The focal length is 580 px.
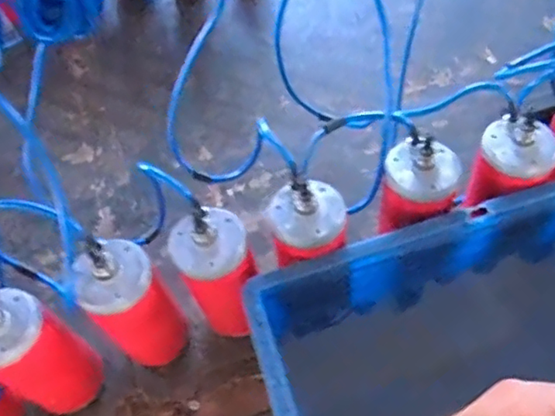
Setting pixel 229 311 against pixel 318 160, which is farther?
pixel 318 160

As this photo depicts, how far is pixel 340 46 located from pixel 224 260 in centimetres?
52.0

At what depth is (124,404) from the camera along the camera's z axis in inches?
25.35

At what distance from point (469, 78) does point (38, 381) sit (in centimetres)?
71.1

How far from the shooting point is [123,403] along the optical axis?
0.645 metres

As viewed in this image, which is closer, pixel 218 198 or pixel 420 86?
pixel 218 198

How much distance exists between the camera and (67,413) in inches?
24.47

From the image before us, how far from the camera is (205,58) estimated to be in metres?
0.896

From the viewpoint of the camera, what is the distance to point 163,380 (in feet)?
2.170

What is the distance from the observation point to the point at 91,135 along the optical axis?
0.842m

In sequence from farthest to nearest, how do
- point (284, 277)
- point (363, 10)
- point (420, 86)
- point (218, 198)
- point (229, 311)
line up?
1. point (363, 10)
2. point (420, 86)
3. point (218, 198)
4. point (229, 311)
5. point (284, 277)

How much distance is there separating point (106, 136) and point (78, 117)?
5.9 centimetres

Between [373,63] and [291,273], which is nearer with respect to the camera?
[291,273]

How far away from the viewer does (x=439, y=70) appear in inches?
34.60

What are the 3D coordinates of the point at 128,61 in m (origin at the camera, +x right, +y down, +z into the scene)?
(-0.236, -0.231, 0.918)

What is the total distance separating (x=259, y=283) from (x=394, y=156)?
19.1 centimetres

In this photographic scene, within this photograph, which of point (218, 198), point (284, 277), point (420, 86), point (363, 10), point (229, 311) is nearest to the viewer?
point (284, 277)

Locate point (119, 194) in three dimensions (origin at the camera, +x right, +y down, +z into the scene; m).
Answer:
(-0.216, -0.018, 0.797)

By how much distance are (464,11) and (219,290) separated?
2.053ft

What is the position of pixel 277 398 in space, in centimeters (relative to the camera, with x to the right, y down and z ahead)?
(0.0, 16.3, 49.5)

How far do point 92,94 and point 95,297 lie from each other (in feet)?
1.484

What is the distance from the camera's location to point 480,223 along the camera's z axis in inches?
22.13

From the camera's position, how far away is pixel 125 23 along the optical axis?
984 millimetres
